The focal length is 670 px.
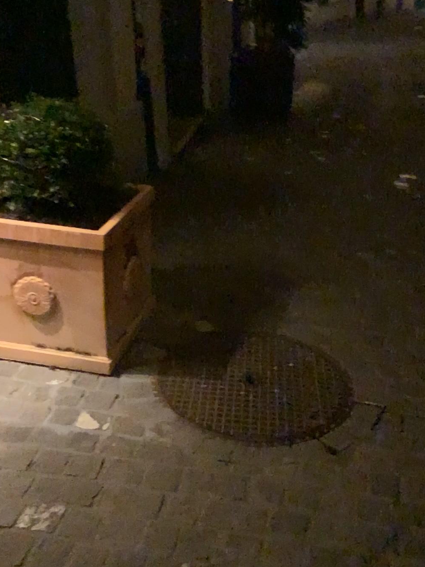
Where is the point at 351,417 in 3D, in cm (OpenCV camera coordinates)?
(47, 45, 226)

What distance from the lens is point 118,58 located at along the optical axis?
13.7 feet

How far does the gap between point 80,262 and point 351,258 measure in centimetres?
165

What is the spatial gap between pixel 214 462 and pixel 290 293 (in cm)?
122

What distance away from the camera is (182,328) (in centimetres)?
278

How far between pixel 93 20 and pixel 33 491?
304 cm

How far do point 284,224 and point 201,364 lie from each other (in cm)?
163

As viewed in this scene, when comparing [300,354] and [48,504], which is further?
[300,354]

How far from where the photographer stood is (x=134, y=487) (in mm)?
1915

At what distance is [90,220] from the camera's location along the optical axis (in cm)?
227

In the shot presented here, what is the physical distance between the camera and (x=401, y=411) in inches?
90.1

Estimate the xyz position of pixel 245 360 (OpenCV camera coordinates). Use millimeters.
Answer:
(129, 297, 2581)

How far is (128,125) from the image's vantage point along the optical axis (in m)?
4.34

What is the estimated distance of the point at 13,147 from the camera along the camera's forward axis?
225 centimetres

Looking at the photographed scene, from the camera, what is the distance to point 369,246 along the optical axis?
3652mm

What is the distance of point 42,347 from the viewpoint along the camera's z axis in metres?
2.45

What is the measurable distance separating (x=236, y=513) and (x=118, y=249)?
3.46 ft

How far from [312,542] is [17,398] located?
1.12 meters

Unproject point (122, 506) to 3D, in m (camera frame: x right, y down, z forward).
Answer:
(-0.25, 0.62, 1.84)
